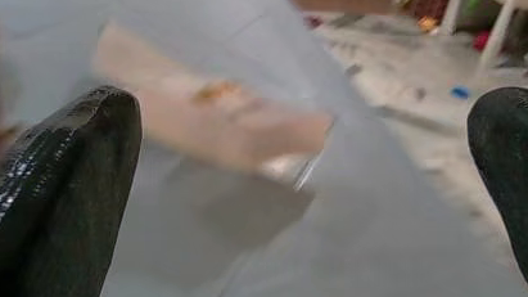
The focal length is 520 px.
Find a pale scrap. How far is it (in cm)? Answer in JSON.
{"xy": [212, 108], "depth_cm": 27.4}
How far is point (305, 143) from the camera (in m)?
0.271
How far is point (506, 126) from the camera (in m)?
0.089
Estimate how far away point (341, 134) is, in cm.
31.4
